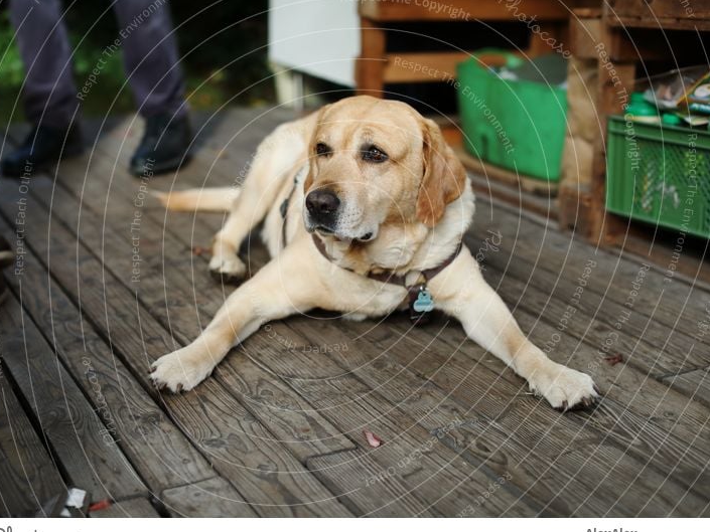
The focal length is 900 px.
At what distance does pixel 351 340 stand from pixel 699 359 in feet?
4.10

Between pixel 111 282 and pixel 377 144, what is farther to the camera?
pixel 111 282

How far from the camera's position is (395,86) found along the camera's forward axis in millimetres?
6557

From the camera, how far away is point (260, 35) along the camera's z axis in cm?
1000

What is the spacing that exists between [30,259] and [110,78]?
531cm

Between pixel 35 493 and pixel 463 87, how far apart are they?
4.10 m

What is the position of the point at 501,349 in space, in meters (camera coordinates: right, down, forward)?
(0.52, 0.30, 3.19)

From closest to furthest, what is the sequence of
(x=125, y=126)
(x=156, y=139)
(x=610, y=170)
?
(x=610, y=170), (x=156, y=139), (x=125, y=126)

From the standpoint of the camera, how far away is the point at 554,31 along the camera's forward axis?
6.49 meters

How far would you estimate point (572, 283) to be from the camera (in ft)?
13.1

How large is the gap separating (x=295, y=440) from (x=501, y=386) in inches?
30.0

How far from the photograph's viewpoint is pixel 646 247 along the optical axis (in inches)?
169

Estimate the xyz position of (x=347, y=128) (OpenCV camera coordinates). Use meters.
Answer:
(-0.02, -0.48, 3.14)

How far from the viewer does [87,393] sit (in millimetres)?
2938

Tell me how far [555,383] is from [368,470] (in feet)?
2.43

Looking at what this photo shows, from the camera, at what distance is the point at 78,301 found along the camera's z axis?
3.74 metres

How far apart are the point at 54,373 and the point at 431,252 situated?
1405mm

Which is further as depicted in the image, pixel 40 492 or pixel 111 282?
pixel 111 282

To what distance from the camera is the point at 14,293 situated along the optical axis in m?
3.83

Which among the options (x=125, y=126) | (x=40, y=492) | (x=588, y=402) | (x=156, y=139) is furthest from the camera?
(x=125, y=126)

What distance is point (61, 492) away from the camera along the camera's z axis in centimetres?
237

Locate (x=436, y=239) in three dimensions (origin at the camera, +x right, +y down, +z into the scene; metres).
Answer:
(0.30, -0.10, 3.33)

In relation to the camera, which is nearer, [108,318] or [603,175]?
[108,318]
